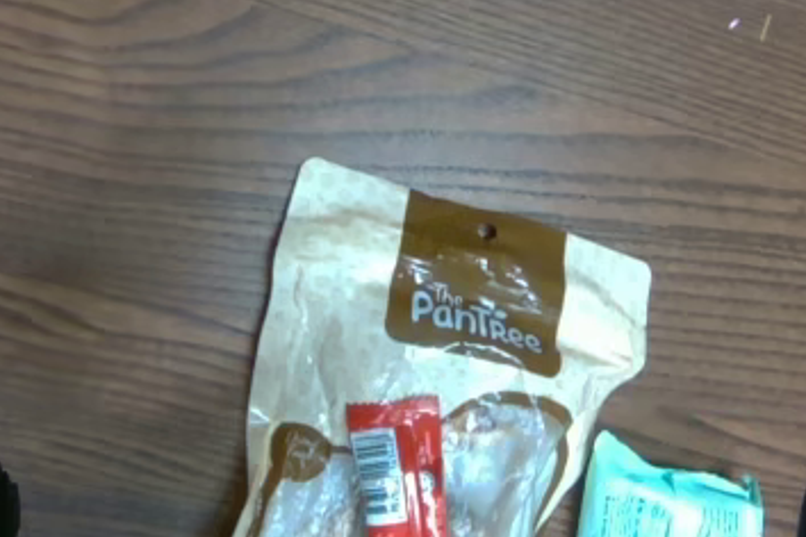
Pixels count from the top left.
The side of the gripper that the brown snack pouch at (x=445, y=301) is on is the right.
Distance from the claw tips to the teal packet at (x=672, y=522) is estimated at 23.2 centimeters.
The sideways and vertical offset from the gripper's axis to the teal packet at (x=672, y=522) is 10.6 centimeters to the right and 15.3 centimeters down.
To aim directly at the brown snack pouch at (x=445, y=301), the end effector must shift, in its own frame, down.
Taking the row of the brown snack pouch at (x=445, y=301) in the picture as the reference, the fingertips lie below it.
